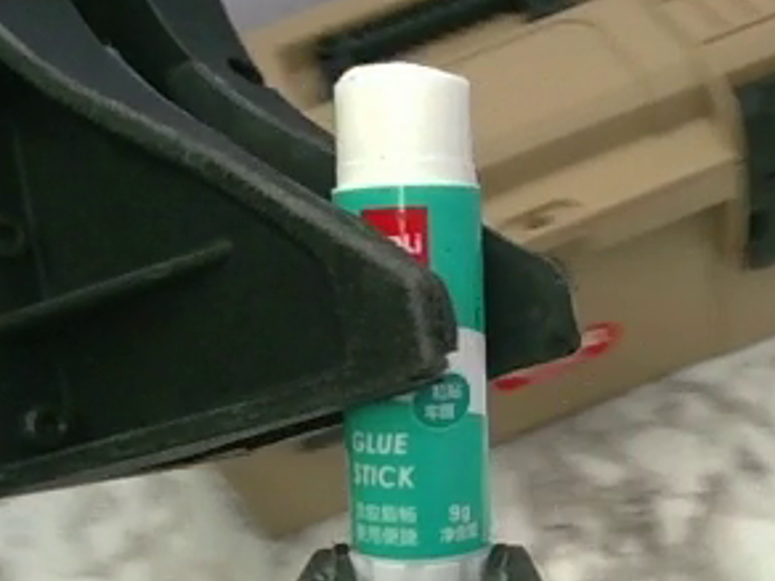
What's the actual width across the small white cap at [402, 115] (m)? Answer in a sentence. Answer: The span of the small white cap at [402, 115] from edge to edge is 0.017 m.
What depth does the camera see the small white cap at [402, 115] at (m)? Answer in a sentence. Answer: The small white cap at [402, 115] lies at roughly 0.127 m from the camera.
